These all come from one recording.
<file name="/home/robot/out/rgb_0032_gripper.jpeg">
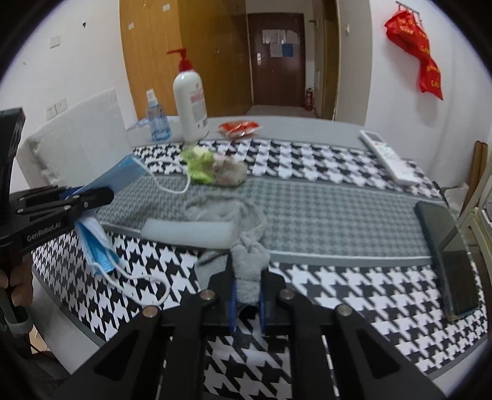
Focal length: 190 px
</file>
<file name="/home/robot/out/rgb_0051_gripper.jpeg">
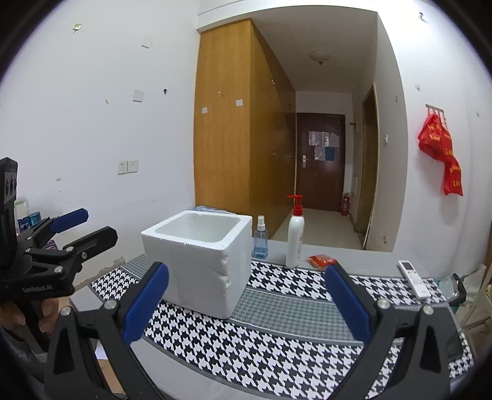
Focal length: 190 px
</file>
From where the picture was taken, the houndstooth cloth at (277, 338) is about twenty-seven centimetres away.
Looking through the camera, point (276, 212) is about two hundred sixty-three centimetres away.
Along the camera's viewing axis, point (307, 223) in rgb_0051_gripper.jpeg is three hundred four centimetres out.
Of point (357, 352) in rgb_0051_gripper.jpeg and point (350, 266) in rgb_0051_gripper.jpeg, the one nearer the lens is point (357, 352) in rgb_0051_gripper.jpeg.
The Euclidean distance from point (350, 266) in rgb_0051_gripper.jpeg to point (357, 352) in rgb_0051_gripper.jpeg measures thirty centimetres.
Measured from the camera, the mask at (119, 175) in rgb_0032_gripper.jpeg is sixteen centimetres away.
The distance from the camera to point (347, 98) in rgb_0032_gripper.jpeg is one hundred twenty-four centimetres.
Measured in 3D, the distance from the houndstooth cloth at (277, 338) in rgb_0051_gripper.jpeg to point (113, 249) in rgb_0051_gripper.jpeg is one hundred twenty-three centimetres.
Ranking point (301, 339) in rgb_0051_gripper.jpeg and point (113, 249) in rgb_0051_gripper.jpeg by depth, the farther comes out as point (113, 249) in rgb_0051_gripper.jpeg.
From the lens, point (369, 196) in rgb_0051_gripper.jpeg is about two hundred thirty-seven centimetres away.
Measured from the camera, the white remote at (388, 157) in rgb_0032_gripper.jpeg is twenty-four centimetres away.
